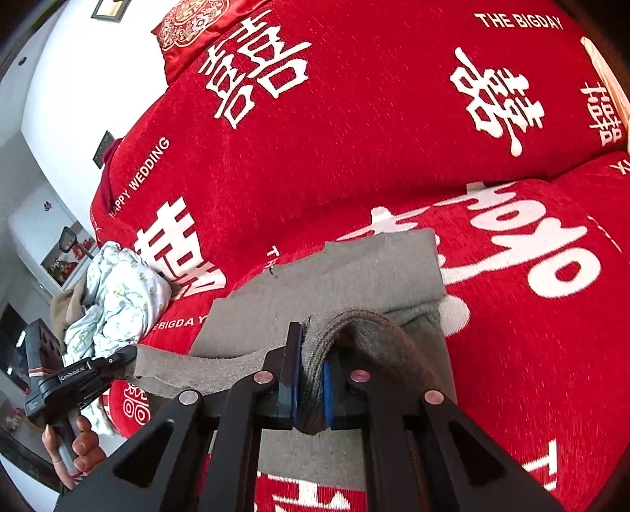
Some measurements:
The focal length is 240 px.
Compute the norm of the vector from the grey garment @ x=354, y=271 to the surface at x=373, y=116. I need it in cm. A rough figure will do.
About 25cm apart.

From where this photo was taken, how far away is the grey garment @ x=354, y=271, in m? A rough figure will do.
Somewhere near 0.33m.

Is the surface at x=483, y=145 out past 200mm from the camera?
Yes

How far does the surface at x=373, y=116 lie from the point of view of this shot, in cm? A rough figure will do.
Its depth is about 32cm.

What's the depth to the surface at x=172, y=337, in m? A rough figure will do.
0.51m from the camera.

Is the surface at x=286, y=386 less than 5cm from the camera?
No

